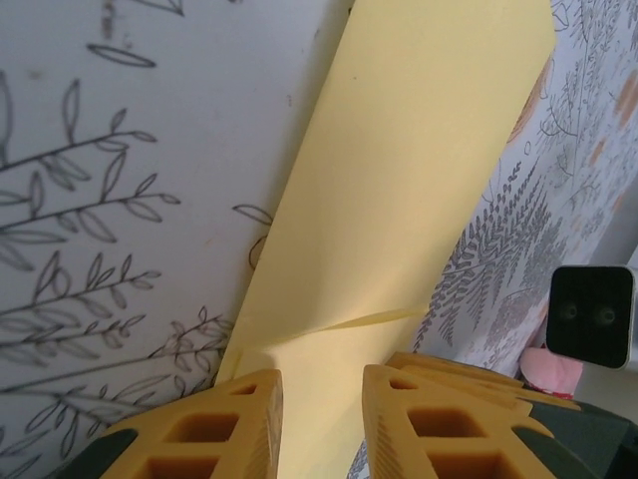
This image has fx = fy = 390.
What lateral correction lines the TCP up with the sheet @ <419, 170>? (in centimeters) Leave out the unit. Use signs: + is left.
-2.6
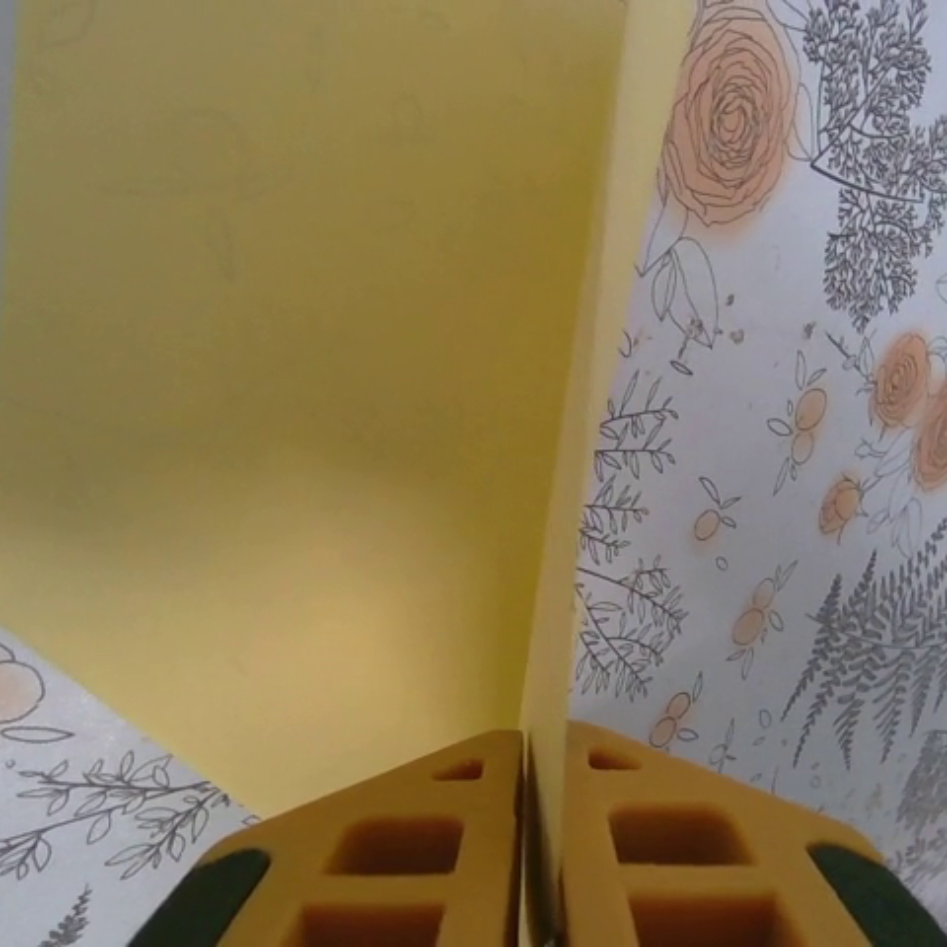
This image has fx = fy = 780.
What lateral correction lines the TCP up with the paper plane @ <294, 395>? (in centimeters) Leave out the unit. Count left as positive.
3.6
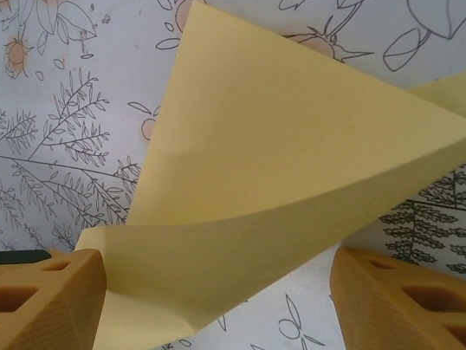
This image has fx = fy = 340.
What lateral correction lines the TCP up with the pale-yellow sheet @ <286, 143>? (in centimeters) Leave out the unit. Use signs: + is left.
-1.8
